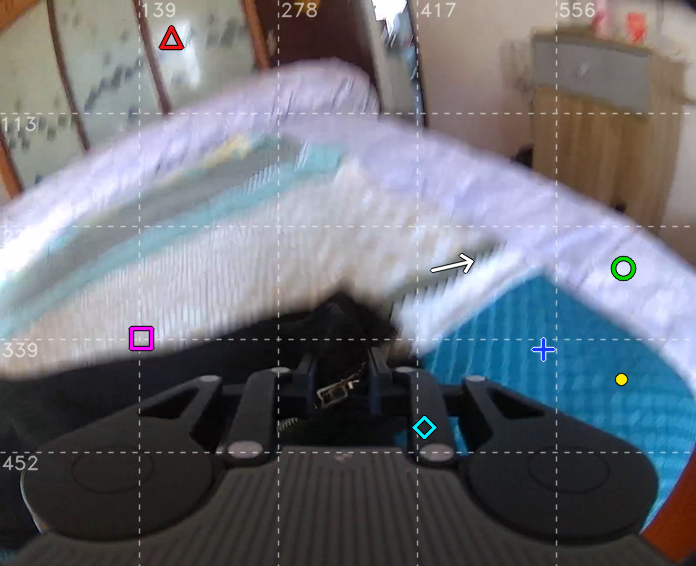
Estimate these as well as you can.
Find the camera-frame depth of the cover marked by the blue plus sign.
7.0 in or so.
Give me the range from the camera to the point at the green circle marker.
Estimated at 8.3 in.
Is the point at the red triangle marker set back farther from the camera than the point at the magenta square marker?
Yes
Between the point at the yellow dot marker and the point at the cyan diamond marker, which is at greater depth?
The point at the yellow dot marker is the more distant one.
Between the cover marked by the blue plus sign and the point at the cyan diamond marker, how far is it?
They're about 6.1 in apart.
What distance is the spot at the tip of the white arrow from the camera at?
Somewhere near 10.1 in.
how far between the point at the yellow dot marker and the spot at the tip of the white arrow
They're about 6.1 in apart.
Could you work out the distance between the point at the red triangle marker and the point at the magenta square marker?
Just about 86.2 in.
